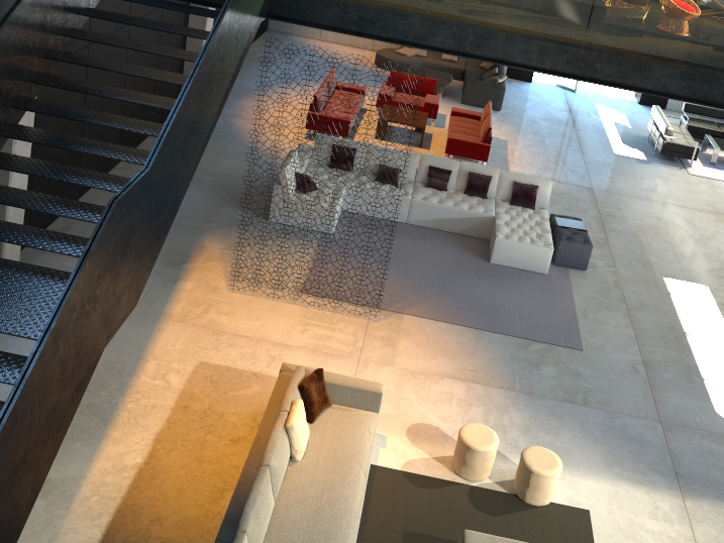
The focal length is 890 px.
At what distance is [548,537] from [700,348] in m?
4.56

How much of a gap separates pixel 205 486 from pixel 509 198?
7385 millimetres

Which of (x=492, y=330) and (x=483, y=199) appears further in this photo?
(x=483, y=199)

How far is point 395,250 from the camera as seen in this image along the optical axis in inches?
506

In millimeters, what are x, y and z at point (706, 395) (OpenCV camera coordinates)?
(4155, 1478, 10900)

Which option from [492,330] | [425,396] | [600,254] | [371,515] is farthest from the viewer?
[600,254]

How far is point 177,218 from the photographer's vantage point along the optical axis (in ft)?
41.6

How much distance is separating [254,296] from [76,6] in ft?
13.6

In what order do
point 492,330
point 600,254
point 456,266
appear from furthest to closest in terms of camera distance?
point 600,254 > point 456,266 > point 492,330

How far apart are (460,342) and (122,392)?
400cm

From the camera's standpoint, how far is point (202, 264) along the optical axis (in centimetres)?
1169

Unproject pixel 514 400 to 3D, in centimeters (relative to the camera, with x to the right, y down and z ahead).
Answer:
(171, 141, 1021)

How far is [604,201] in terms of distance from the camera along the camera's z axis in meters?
15.8

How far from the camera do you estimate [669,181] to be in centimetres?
1736

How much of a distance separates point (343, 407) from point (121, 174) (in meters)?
6.42

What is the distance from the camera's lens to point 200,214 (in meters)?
12.9

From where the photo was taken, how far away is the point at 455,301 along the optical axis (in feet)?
39.0

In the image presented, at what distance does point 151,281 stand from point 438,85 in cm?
1051

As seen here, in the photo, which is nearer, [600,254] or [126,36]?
[126,36]

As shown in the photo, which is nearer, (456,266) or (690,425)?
(690,425)

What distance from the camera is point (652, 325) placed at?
39.9 feet

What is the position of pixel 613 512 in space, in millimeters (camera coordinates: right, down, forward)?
(2417, 2274, 8902)

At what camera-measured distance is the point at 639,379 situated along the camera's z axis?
10953 millimetres
